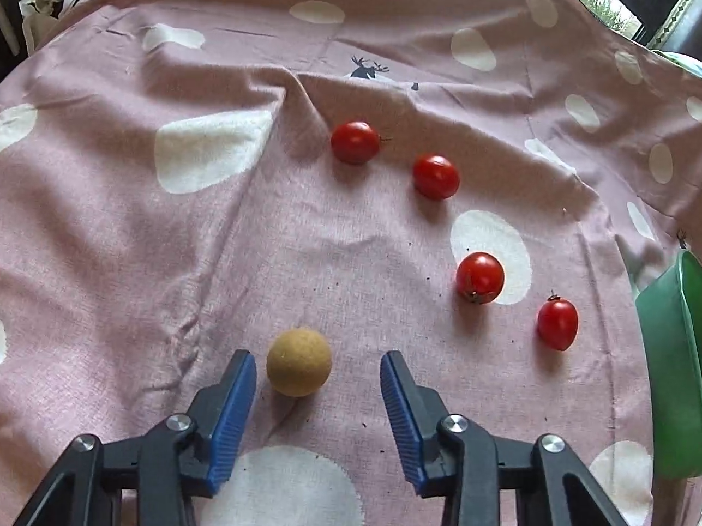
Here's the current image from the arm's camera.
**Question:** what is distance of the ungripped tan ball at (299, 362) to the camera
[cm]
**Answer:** About 11.6 cm.

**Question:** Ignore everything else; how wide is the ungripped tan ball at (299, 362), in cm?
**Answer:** Roughly 2.4 cm.

